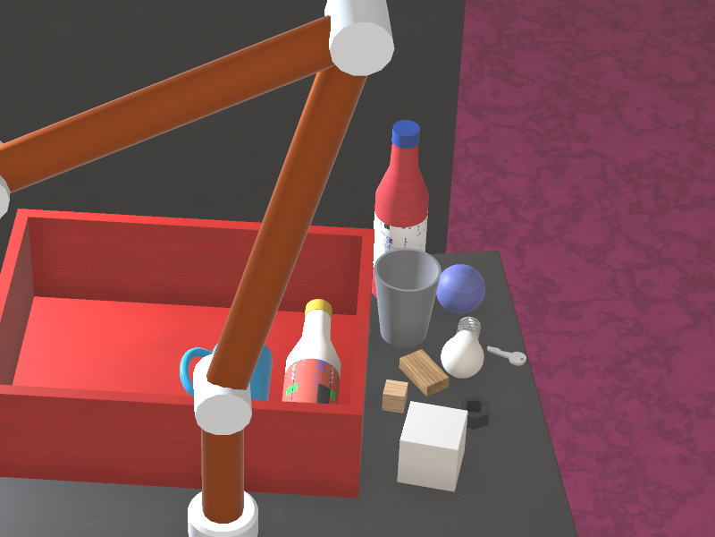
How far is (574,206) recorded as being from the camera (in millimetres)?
3926

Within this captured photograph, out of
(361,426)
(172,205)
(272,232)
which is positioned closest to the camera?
(272,232)

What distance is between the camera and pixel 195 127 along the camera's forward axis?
2.892m

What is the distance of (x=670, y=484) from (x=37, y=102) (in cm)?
119.1

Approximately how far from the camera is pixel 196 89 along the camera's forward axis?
1.875 meters

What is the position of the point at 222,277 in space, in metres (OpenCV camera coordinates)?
(-0.153, 0.011, 2.499)

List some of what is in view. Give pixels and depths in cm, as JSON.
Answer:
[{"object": "cup", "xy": [406, 294], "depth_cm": 242.6}, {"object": "nut", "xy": [476, 407], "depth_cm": 240.9}]

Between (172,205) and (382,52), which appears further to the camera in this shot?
(172,205)

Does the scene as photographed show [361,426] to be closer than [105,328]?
Yes

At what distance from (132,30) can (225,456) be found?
2.628 feet

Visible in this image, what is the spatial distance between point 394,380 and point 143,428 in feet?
1.001

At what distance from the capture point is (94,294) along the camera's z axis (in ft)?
8.281

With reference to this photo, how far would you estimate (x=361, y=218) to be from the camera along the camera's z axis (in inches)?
119.18

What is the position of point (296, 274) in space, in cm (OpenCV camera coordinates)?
(-6.9, 0.7, 249.0)

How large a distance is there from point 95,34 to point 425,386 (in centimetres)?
68.7

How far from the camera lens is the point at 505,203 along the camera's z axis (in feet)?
12.878

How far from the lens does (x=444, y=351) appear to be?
2.435 metres

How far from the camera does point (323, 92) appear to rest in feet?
6.234
